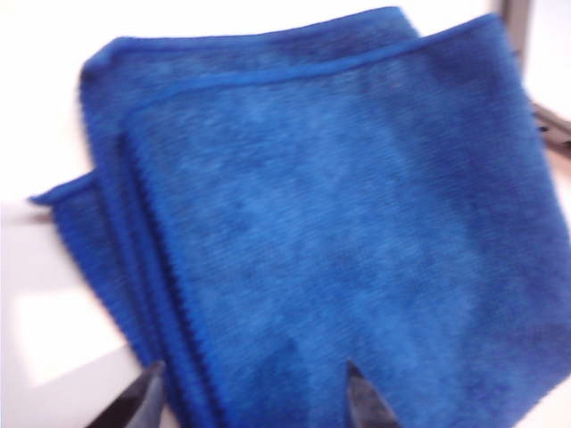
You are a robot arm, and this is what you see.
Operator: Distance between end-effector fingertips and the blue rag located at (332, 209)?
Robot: approximately 2.4 inches
